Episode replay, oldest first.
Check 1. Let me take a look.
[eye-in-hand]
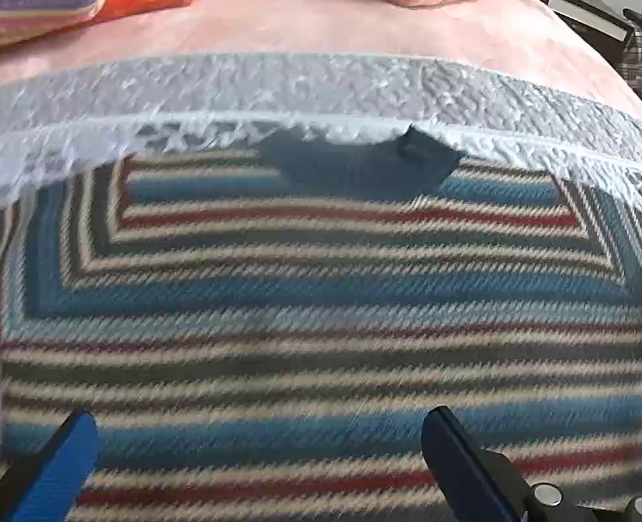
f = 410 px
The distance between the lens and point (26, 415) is 7.6 inches.
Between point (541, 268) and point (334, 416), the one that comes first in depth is point (334, 416).
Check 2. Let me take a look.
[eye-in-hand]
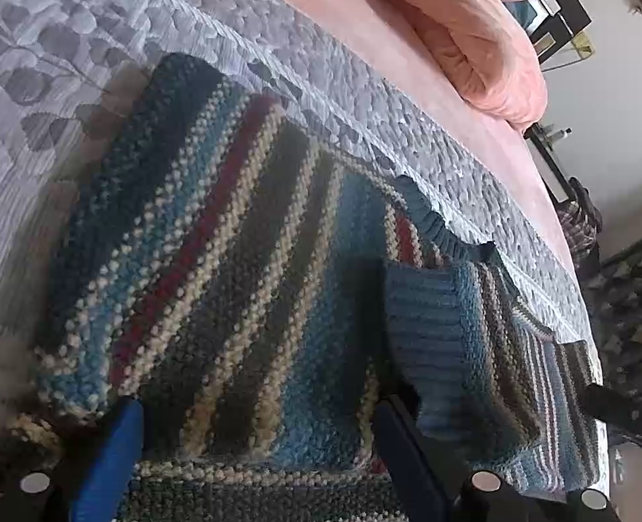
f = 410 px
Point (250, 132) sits 6.9 inches from the camera.
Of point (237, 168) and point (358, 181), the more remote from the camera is point (358, 181).
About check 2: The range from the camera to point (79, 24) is 6.5 inches.
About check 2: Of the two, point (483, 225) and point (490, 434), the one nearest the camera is point (490, 434).
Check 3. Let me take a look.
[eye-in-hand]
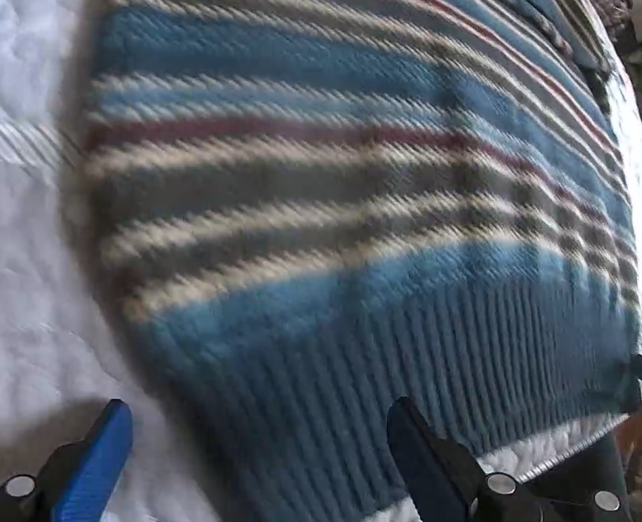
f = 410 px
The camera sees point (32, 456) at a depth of 3.6 inches.
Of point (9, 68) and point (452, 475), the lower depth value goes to point (452, 475).
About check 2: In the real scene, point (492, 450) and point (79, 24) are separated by 12.2 inches, point to point.
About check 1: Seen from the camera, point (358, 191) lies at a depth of 12.9 inches.
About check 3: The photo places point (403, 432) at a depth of 4.0 inches.
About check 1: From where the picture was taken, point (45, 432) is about 7.6 inches away.
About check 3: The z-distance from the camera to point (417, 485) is 3.5 inches.
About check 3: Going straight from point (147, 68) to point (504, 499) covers 6.4 inches.
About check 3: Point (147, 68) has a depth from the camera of 4.8 inches.
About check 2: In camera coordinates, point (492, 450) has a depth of 6.7 inches.
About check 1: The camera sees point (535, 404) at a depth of 9.4 inches.
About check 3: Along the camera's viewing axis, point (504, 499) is 2.6 inches out.
